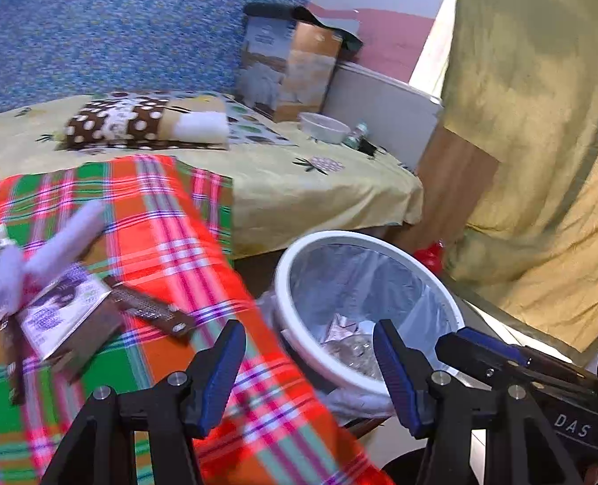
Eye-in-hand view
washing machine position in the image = not in frame
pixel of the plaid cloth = 172,227
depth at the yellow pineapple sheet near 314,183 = 70.8 cm
